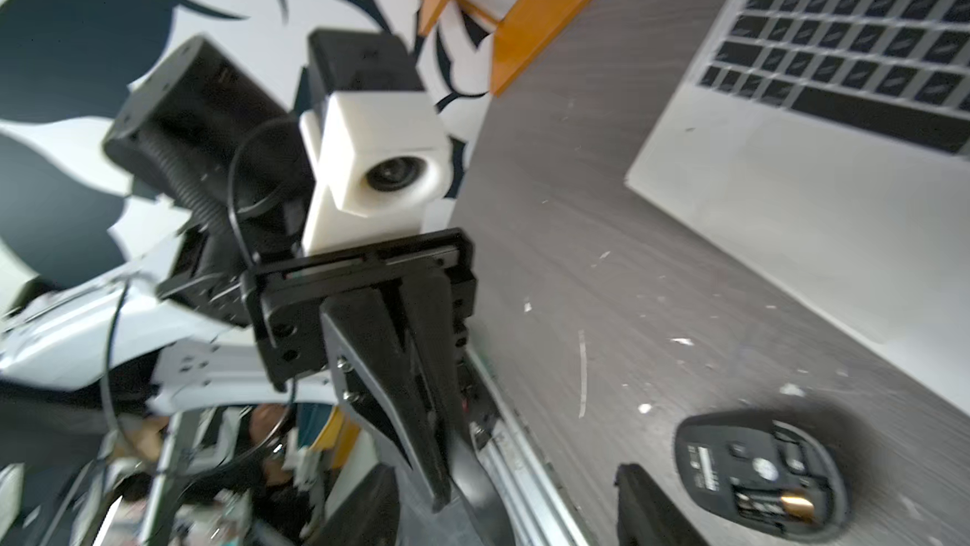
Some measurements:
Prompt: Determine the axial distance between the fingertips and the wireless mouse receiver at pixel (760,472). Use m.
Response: 0.077 meters more.

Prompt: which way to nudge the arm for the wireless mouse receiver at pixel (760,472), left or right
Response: Right, I think.

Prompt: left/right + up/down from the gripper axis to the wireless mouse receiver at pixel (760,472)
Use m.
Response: Shift 0.137 meters right and 0.100 meters down.

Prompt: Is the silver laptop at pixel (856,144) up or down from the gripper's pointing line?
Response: It's up in the gripper's frame.

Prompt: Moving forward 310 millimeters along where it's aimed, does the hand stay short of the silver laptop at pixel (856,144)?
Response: Nope.

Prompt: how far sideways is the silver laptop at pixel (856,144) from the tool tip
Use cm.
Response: I'd say 20.2 centimeters right.

